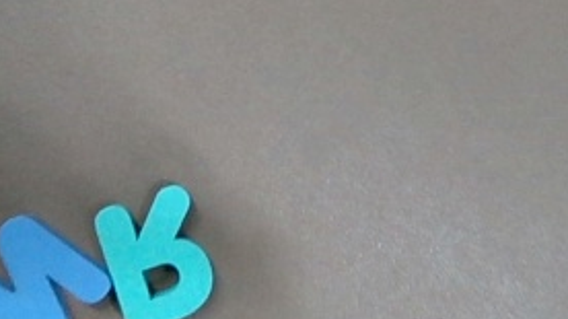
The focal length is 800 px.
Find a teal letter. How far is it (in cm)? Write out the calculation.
Position in the image: (157, 260)
Edge pixels: (111, 274), (199, 245)
Span in pixels = √((199 - 111)² + (274 - 245)²) = 93 px
Actual span ≈ 2.4 cm
Depth = focal length × actual span / span in pixels = 800 × 2.4 / 93 = 20.6 cm
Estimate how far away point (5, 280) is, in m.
0.21
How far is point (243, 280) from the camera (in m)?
0.22
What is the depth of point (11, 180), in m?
0.21
